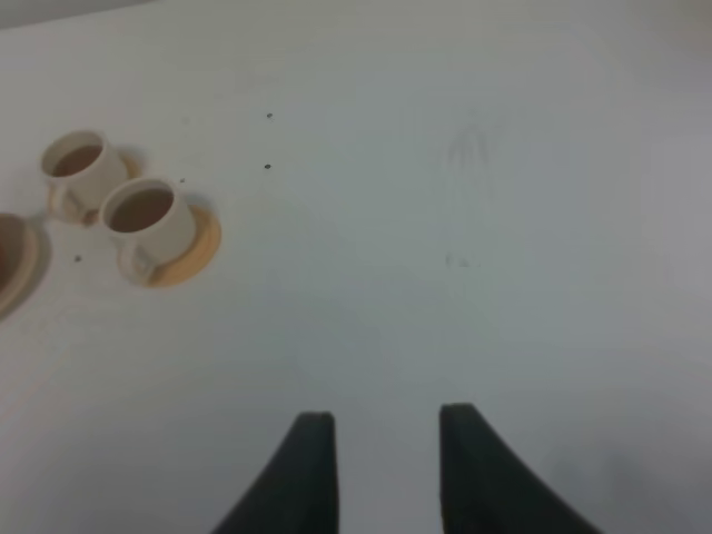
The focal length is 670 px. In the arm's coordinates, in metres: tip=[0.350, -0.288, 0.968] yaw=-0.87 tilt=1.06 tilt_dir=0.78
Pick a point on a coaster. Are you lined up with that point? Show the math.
Coaster: at (184, 267)
Spot straight below the gripper: below the image
Error right in the image: about -0.161 m
Error up in the image: about 0.247 m
Image right, in the arm's axes = (cos(yaw), sin(yaw)) = (cos(-0.87), sin(-0.87)) = (0.645, -0.764)
Image up, in the arm's axes = (-sin(yaw), cos(yaw)) = (0.764, 0.645)
Move = error right * image right + error up * image up = -0.161 * (0.645, -0.764) + 0.247 * (0.764, 0.645) = (0.085, 0.282) m
Target = tip + move = (0.350, -0.288) + (0.085, 0.282) = (0.435, -0.006) m
Distance to move = sqrt(0.085^2 + 0.282^2) = 0.295 m
Lined up (within 0.02 m)? 0.295 >= 0.02, so no
